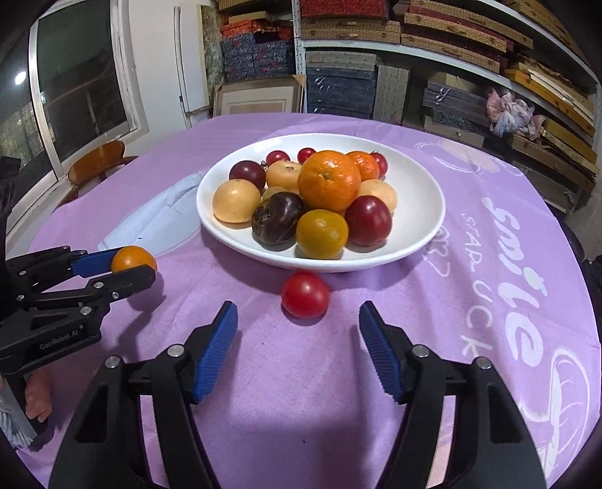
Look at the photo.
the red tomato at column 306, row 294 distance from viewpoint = 14.3 cm
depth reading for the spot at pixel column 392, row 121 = 107.0 cm
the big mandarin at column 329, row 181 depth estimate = 15.7 cm
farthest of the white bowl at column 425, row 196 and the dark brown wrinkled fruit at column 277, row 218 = the white bowl
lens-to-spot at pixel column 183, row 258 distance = 19.8 cm
